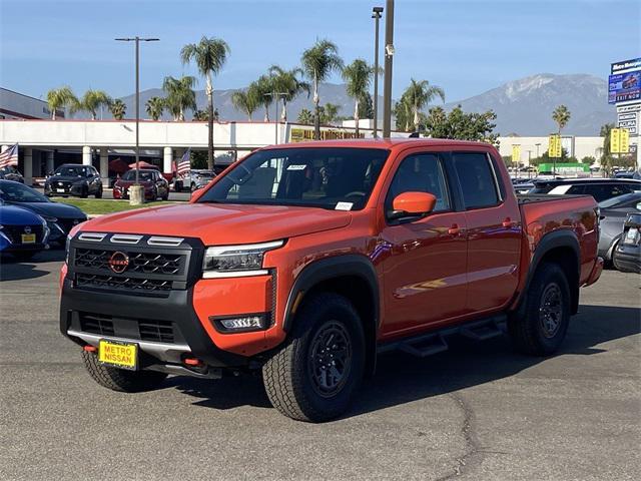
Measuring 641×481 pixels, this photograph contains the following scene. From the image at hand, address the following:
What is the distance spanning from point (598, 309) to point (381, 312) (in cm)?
582

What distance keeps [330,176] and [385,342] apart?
1.33 meters

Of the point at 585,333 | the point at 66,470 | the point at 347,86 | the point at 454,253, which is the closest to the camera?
the point at 66,470

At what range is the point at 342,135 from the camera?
66.2 metres

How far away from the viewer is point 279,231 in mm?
5250

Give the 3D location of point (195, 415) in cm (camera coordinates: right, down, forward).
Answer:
(-87, 122, 574)

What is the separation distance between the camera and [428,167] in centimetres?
670

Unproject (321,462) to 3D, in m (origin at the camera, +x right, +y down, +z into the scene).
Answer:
(0.00, 1.29, 4.80)

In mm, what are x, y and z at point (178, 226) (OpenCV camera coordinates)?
(-916, -87, 5332)

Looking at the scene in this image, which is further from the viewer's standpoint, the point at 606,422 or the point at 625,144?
the point at 625,144

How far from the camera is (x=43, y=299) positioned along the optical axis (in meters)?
10.7

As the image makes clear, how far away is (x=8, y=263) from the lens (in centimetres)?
1477

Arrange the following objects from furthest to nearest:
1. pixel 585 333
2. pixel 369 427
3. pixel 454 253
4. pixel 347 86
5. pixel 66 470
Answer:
pixel 347 86 → pixel 585 333 → pixel 454 253 → pixel 369 427 → pixel 66 470

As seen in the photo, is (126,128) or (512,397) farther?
(126,128)

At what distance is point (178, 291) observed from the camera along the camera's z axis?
5.12 m

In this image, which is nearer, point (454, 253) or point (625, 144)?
point (454, 253)

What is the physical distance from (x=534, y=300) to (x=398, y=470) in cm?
342

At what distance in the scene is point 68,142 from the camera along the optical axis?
204 feet

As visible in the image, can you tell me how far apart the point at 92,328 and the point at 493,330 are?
3.52m

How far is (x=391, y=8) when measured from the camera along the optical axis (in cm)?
1959

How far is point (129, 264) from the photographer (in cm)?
530

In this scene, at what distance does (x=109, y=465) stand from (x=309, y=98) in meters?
64.6

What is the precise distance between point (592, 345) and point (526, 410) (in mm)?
2788
